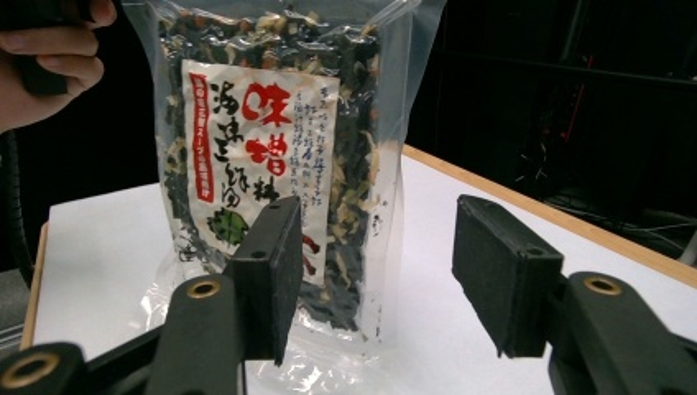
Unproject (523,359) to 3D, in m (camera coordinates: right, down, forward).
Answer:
(0.130, 0.120, 0.262)

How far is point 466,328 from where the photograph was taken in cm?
28.7

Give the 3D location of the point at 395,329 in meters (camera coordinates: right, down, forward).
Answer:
(0.038, 0.106, 0.284)

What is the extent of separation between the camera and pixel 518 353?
0.075m

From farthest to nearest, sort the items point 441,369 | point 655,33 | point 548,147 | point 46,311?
1. point 548,147
2. point 655,33
3. point 46,311
4. point 441,369

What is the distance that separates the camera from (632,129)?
1434 millimetres

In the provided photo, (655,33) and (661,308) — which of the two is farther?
(655,33)

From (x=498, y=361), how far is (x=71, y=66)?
381 millimetres

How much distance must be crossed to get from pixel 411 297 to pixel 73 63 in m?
0.324

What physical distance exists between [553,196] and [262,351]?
7.054 ft

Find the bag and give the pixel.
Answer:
(272, 124)

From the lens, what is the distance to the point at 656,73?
1281 millimetres

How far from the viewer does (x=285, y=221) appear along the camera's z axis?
8.8 cm

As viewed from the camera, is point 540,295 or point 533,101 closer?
point 540,295

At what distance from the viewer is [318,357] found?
0.857 feet

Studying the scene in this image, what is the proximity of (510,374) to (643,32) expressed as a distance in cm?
168.6

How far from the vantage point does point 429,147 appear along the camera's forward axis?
5.226 ft

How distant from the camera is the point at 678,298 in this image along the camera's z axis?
31.8cm
